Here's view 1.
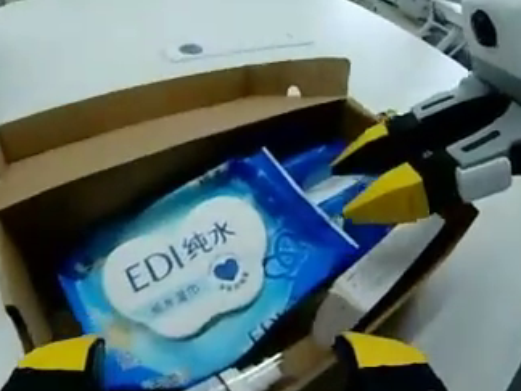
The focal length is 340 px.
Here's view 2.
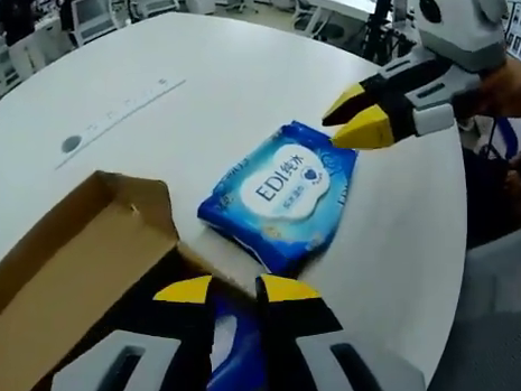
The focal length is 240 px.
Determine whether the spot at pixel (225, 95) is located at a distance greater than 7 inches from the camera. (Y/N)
Y

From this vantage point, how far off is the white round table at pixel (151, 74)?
about 16.4 inches

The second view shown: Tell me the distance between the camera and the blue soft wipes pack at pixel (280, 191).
about 9.3 inches

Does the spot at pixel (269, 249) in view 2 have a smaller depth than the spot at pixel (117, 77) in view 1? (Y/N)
Y

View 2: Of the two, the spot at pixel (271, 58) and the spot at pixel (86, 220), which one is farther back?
the spot at pixel (271, 58)

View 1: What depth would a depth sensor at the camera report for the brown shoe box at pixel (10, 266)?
about 5.5 inches

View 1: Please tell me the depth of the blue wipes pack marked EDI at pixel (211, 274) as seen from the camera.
about 8.0 inches

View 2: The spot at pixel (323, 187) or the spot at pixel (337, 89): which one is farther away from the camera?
the spot at pixel (337, 89)

